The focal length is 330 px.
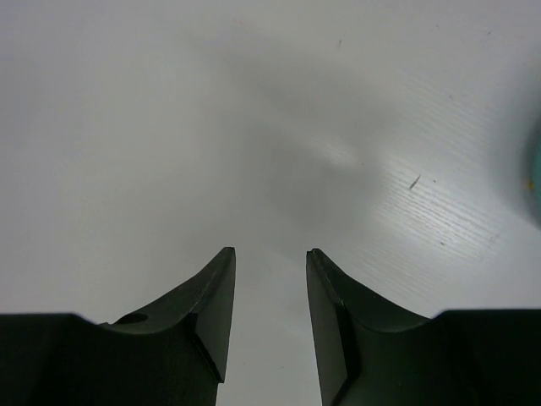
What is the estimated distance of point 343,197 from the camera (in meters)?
0.30

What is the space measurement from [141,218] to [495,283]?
338 millimetres

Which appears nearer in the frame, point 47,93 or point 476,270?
point 476,270

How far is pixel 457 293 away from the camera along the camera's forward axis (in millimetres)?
287

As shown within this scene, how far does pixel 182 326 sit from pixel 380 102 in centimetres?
26.1

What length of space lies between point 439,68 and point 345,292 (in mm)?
245

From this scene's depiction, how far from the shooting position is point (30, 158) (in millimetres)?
370

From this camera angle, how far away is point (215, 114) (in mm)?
312

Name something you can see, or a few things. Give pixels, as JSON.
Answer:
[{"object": "teal tub", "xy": [536, 173]}]

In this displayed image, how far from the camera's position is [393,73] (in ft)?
0.89

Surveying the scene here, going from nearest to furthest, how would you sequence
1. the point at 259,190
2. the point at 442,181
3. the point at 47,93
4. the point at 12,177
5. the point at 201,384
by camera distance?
the point at 201,384, the point at 442,181, the point at 259,190, the point at 47,93, the point at 12,177

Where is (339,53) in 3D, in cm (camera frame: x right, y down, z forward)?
(5.3, -13.0, 27.9)

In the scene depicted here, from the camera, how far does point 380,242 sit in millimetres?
295

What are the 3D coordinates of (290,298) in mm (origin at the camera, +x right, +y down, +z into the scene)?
(13, 88, 323)

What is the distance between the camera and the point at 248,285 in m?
0.33

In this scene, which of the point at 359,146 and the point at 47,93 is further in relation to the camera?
the point at 47,93

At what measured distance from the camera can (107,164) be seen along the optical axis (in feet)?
1.14

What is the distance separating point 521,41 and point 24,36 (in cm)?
46.5
